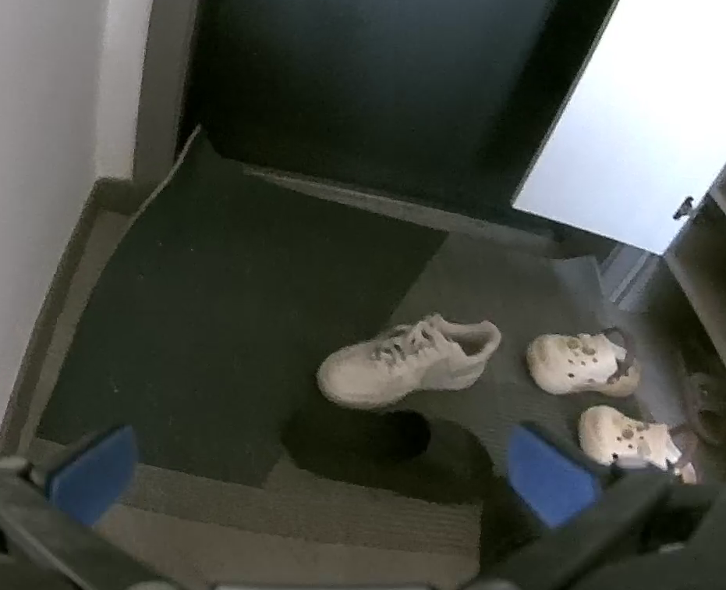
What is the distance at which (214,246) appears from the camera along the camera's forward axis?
3.017 feet

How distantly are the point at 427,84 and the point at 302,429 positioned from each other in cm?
68.9

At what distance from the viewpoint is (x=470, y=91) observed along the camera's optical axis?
41.90 inches

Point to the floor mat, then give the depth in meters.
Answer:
[207,321], 0.808 meters

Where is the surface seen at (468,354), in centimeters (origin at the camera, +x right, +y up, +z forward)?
(16.1, -9.1, 86.7)

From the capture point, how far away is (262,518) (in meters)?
0.638

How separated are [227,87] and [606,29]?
68.3 cm

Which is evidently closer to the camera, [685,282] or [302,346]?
[302,346]

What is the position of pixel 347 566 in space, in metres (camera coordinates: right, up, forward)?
(-0.016, -0.322, 0.631)

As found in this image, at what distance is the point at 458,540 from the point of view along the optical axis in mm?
702

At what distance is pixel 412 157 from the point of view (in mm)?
1152

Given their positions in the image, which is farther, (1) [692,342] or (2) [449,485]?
(1) [692,342]

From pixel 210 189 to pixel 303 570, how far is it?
26.66 inches

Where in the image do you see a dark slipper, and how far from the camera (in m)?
[371, 442], 0.750 m

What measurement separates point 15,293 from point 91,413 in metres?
0.182

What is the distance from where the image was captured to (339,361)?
790 millimetres

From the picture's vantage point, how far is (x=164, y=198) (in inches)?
35.24

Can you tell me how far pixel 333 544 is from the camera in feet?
2.117

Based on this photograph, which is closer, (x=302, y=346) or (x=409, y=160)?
(x=302, y=346)
